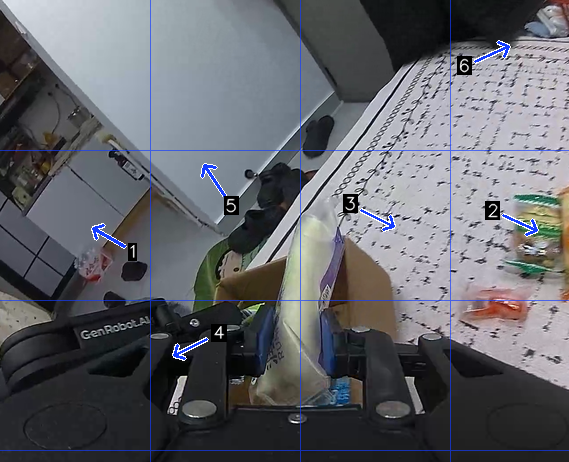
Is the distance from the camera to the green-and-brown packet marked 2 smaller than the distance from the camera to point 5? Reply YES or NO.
YES

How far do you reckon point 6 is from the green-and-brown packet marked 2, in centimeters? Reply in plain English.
Best guess: 38.3 cm.

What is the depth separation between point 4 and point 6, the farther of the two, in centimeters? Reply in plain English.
Around 30.6 cm deeper.

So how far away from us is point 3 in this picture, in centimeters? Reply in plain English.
Roughly 35.7 cm.

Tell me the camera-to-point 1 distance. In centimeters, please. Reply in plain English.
Point 1 sits about 215.2 cm away.

